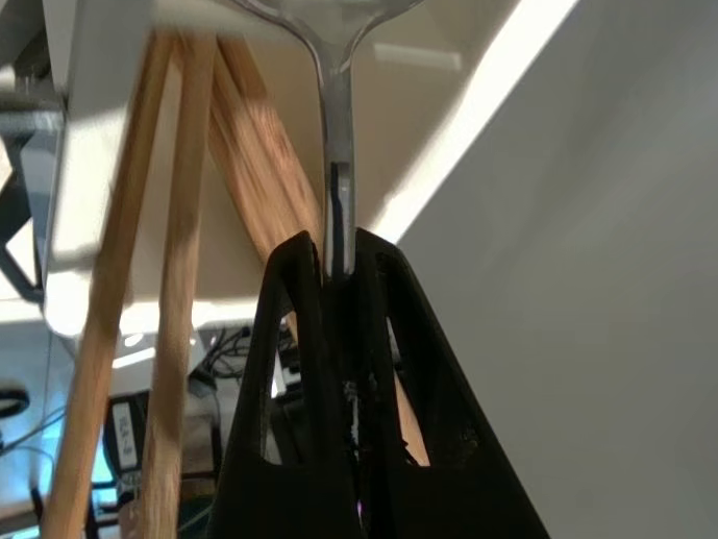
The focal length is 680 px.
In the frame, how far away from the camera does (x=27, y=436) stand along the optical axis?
1.348 meters

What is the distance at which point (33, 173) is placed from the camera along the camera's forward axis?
556mm

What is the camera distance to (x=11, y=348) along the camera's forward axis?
1.097 m

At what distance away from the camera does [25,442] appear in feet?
4.493

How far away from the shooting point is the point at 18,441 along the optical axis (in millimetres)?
1351
